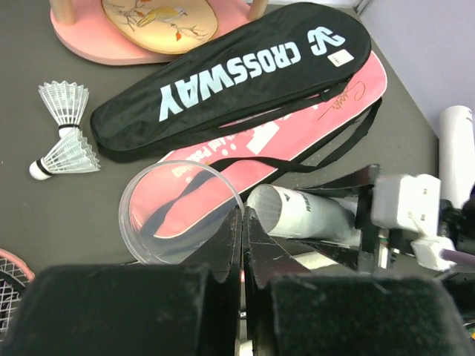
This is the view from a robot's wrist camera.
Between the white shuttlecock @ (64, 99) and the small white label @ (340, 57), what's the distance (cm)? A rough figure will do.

I'd say 57 centimeters.

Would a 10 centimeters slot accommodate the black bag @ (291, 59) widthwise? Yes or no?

no

